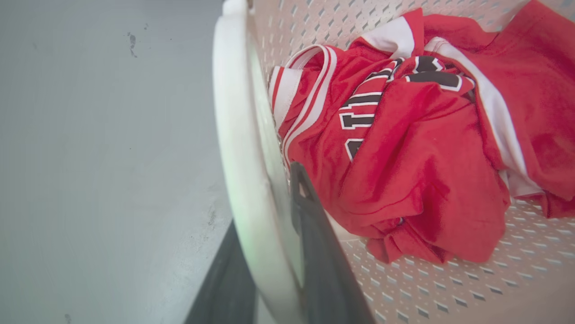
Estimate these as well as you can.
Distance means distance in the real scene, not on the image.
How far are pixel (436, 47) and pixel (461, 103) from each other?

6.1 centimetres

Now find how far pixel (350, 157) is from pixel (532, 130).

14.5 centimetres

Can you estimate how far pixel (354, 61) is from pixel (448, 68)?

8.1 centimetres

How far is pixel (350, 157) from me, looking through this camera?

18.8 centimetres

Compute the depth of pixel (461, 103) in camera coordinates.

17.4 centimetres

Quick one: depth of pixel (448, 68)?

18.7 centimetres

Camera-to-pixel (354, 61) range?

19.9 centimetres

